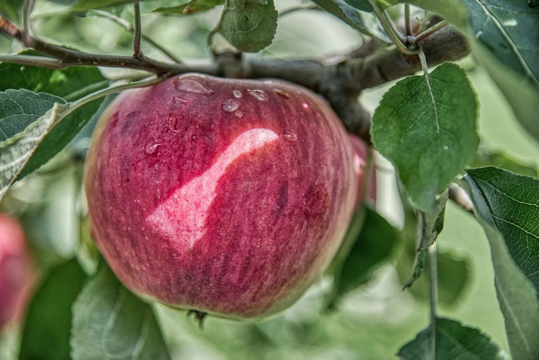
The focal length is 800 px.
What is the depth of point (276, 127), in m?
0.225
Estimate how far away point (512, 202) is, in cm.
22.9
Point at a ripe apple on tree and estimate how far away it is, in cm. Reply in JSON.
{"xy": [221, 192], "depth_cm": 21.9}
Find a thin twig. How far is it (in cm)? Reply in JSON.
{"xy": [111, 92], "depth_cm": 23.1}
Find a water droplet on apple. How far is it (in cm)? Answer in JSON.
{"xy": [193, 84], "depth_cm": 23.4}
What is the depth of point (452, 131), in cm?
20.8
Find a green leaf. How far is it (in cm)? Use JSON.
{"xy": [428, 130], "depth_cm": 21.0}
